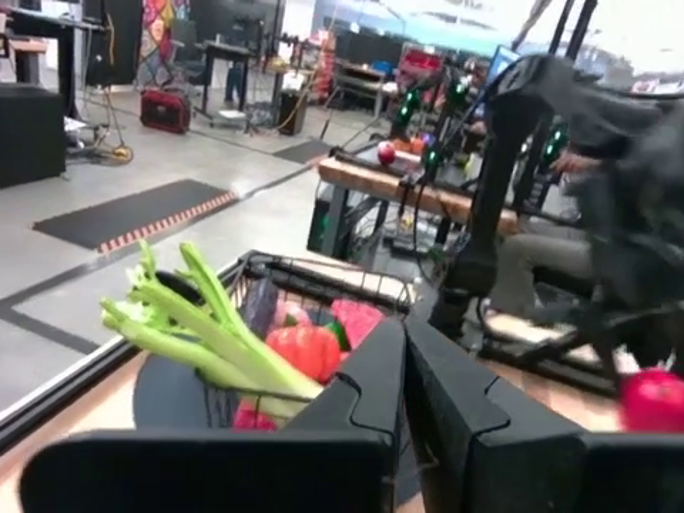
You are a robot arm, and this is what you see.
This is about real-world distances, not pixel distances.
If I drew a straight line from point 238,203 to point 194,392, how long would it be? It comes to 3223 millimetres.
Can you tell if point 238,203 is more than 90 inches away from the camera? Yes.
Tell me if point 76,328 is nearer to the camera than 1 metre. No.
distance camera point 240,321 435 millimetres or so.
